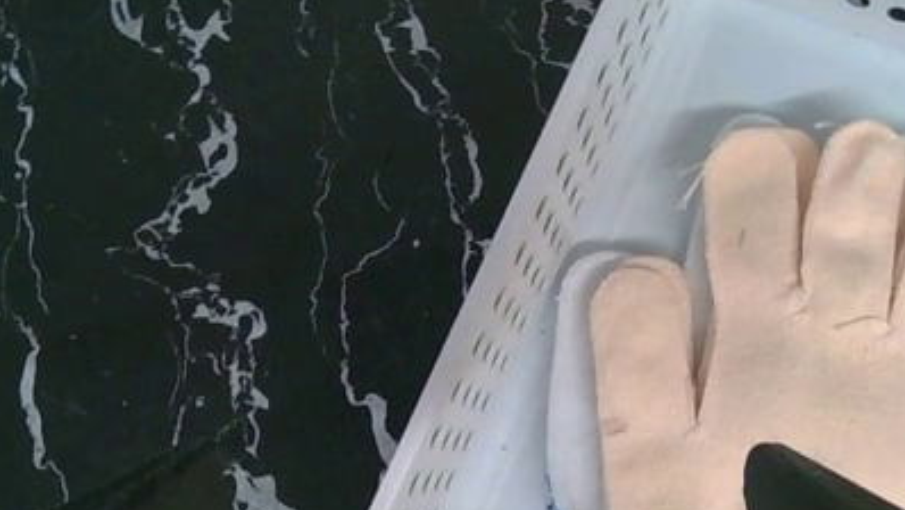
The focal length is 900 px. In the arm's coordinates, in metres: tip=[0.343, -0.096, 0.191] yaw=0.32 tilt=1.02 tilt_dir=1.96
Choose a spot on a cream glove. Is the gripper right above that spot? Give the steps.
Cream glove: at (801, 344)
Going straight down, the gripper lands at: (544, 470)
Offset right in the image ~ 0.084 m
Offset up in the image ~ 0.040 m
Image right, in the arm's axes = (cos(yaw), sin(yaw)) = (cos(0.32), sin(0.32)) = (0.949, 0.315)
Image up, in the arm's axes = (-sin(yaw), cos(yaw)) = (-0.315, 0.949)
Move = offset right * image right + offset up * image up = 0.084 * (0.949, 0.315) + 0.040 * (-0.315, 0.949) = (0.067, 0.064) m
New position = tip + move = (0.343, -0.096) + (0.067, 0.064) = (0.410, -0.032) m
Distance to move = sqrt(0.067**2 + 0.064**2) = 0.093 m
Lined up (within 0.02 m)? 0.093 >= 0.02, so no
